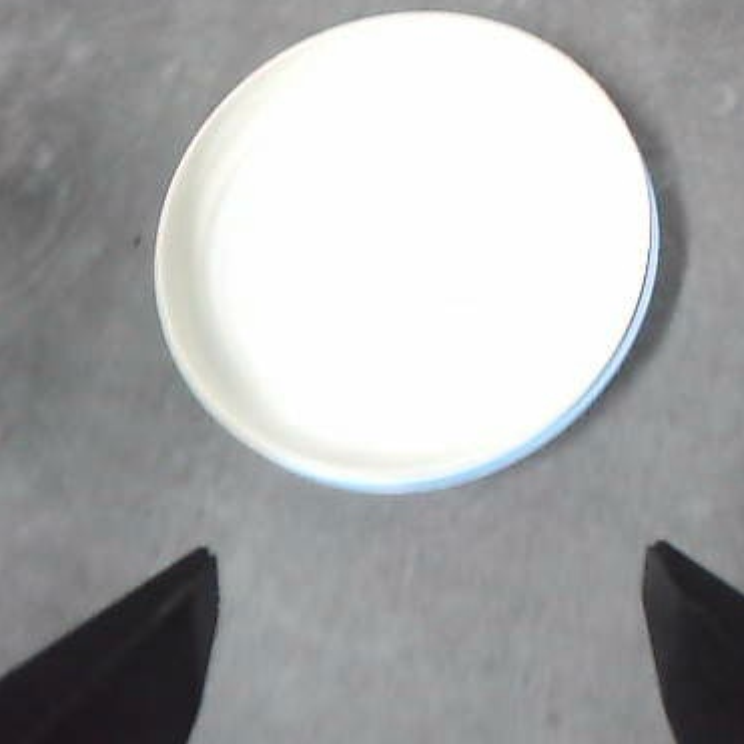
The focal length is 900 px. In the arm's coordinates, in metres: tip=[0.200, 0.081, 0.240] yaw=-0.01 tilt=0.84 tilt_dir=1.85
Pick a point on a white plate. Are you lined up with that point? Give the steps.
White plate: at (408, 245)
Going straight down, the gripper lands at: (615, 696)
Offset right in the image ≈ -0.074 m
Offset up in the image ≈ 0.184 m
Image right, in the arm's axes = (cos(yaw), sin(yaw)) = (cos(-0.01), sin(-0.01)) = (1.000, -0.010)
Image up, in the arm's axes = (-sin(yaw), cos(yaw)) = (0.010, 1.000)
Move = offset right · image right + offset up · image up = -0.074 · (1.000, -0.010) + 0.184 · (0.010, 1.000) = (-0.072, 0.185) m
New position = tip + move = (0.200, 0.081) + (-0.072, 0.185) = (0.128, 0.266) m
Length of the move = √((-0.072)² + 0.185²) = 0.199 m
Lined up (within 0.02 m)? 0.199 ≥ 0.02, so no
